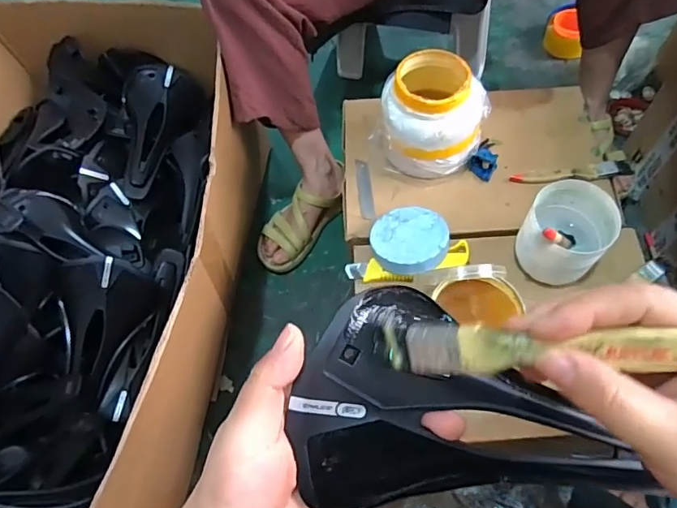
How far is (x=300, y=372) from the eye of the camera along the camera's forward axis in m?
0.261

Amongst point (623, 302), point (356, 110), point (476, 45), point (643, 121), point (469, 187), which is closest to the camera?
point (623, 302)

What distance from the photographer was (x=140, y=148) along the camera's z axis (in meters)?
0.826

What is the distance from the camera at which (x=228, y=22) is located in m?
0.673

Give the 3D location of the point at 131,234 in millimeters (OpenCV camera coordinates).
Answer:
(-307, -31, 764)

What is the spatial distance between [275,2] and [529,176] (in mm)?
422

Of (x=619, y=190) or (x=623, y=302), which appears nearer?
(x=623, y=302)

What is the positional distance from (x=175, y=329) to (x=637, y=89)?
0.995 meters

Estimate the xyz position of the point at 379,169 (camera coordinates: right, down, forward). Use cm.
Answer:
(5.8, -11.8, 67.7)

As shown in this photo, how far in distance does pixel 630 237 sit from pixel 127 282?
0.657 metres

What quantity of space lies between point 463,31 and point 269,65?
0.443 metres

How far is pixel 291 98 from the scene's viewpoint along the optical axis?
2.506 ft

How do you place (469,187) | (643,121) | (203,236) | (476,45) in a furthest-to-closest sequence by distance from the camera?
1. (476,45)
2. (643,121)
3. (469,187)
4. (203,236)

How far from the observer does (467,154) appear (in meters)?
0.640

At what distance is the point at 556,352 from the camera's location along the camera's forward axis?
0.201 meters

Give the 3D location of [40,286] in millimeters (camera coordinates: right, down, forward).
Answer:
(-404, 43, 709)

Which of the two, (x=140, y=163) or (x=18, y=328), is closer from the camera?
(x=18, y=328)

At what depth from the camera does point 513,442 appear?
1.646 feet

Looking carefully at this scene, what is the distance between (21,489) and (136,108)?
58.3cm

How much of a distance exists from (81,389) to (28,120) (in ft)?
1.625

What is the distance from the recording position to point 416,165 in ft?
2.103

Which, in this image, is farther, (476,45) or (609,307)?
(476,45)

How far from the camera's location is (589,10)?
71.3 centimetres
